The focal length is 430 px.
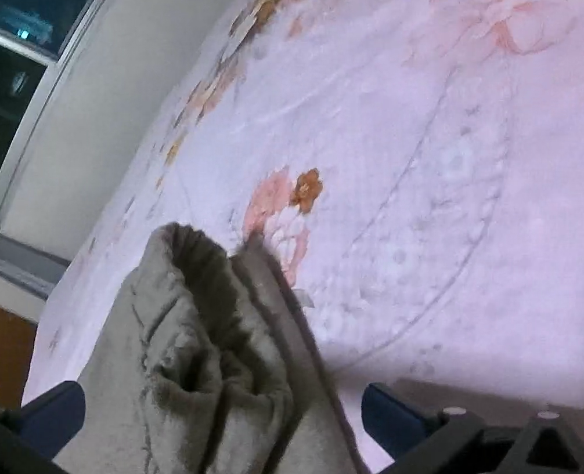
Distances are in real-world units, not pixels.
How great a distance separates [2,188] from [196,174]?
1.724 m

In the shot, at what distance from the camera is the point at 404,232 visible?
19.6 centimetres

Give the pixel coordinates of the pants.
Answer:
[211, 355]

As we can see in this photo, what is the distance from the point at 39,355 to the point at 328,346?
1223mm

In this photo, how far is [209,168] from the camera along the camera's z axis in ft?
1.588

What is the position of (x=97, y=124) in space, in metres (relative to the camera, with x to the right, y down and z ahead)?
(-0.814, -0.505, 1.680)

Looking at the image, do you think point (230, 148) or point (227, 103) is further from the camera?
point (227, 103)

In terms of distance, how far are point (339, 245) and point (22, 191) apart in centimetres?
195.4

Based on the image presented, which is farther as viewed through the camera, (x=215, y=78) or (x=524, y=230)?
(x=215, y=78)

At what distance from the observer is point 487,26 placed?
205 millimetres

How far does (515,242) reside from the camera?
0.146 m

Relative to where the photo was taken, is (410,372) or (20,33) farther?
(20,33)

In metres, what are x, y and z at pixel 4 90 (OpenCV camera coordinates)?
(-1.252, -0.710, 1.555)

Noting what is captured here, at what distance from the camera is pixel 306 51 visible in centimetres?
41.0

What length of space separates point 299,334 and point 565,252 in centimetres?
13.3

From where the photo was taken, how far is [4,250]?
1674 mm

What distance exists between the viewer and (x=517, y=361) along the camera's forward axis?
12.5cm

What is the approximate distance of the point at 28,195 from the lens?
67.89 inches
